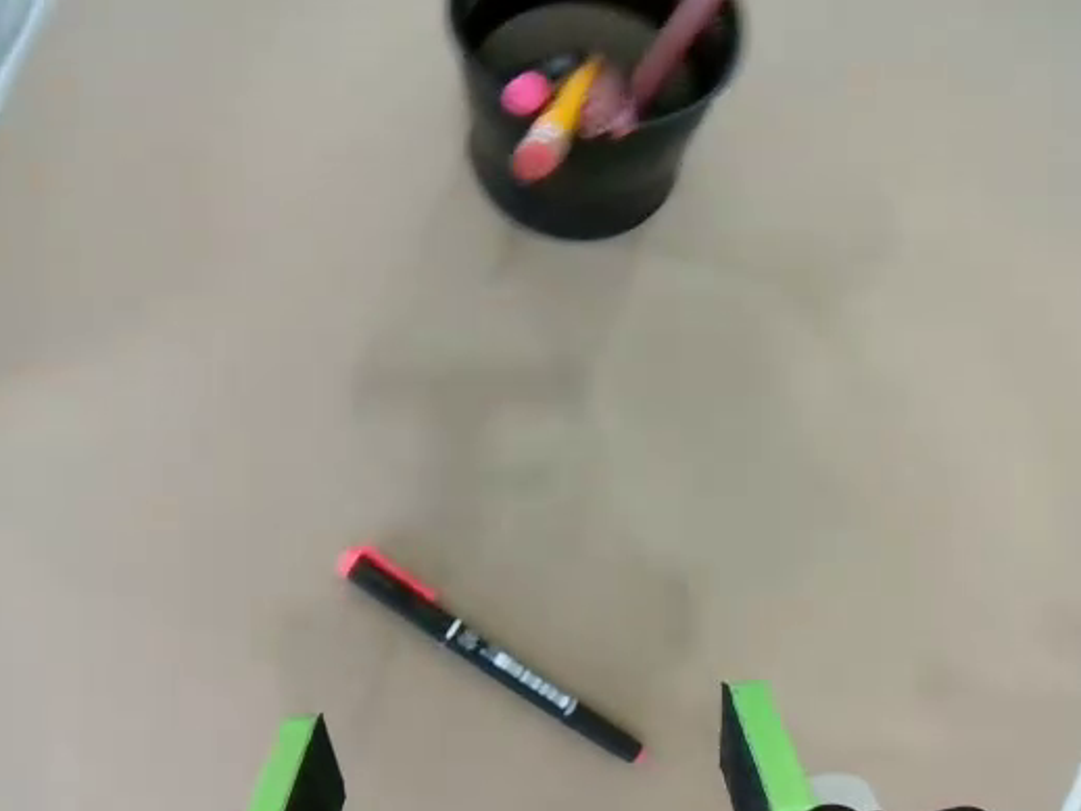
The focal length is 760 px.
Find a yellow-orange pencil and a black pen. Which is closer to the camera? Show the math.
Yellow-orange pencil: at (547, 140), depth: about 13.1 cm
Black pen: at (399, 591), depth: about 27.3 cm
Comparison: 13.1 < 27.3
Closer: yellow-orange pencil
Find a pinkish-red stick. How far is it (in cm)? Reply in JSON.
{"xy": [668, 48], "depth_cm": 15.2}
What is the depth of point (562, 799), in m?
0.286
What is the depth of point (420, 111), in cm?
27.2
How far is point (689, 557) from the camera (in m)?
0.281
